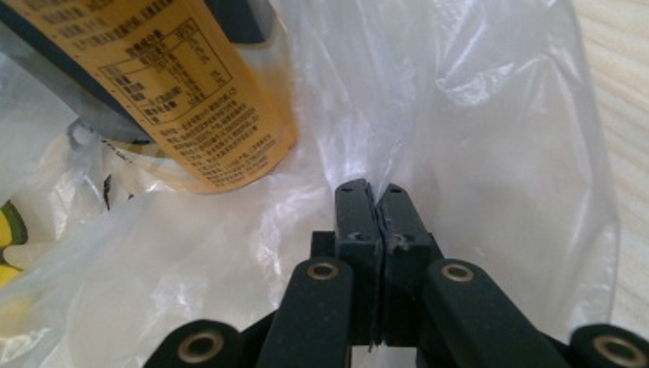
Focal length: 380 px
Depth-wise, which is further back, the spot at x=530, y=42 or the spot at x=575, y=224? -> spot at x=530, y=42
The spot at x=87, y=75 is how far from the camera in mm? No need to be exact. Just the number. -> 73
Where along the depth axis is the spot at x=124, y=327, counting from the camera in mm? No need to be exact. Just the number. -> 99
